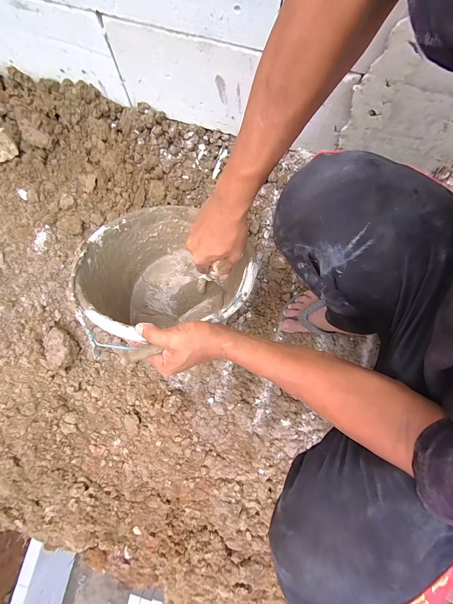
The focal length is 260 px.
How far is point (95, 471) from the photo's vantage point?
67.2 centimetres

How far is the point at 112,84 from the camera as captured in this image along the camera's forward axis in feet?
2.051

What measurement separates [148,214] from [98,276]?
0.507ft

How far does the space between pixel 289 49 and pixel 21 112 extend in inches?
29.45

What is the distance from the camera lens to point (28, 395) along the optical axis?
0.661 metres

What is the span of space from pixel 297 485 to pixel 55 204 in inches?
31.79

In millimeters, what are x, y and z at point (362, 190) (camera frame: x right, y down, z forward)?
(114, -94, 222)

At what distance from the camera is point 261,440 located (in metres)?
0.627

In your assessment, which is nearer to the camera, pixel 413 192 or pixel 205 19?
pixel 413 192

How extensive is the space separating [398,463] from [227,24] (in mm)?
700

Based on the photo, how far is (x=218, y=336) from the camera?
0.348m

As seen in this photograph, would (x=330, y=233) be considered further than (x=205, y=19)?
No

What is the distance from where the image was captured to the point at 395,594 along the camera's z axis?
0.241 meters

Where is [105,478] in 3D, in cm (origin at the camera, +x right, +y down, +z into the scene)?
(-30.8, 45.2, 67.4)

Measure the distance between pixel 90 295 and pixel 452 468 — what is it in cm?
50.9

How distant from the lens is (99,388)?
26.31 inches

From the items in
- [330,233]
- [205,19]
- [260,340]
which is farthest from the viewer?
[205,19]

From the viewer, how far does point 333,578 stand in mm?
239

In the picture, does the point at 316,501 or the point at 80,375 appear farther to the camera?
the point at 80,375

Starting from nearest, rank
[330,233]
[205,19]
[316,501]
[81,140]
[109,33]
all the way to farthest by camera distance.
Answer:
[330,233], [316,501], [205,19], [109,33], [81,140]

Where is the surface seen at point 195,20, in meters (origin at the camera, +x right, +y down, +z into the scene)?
(-0.055, -0.491, 0.460)

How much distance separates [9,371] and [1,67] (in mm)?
766

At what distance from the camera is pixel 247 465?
0.634 m
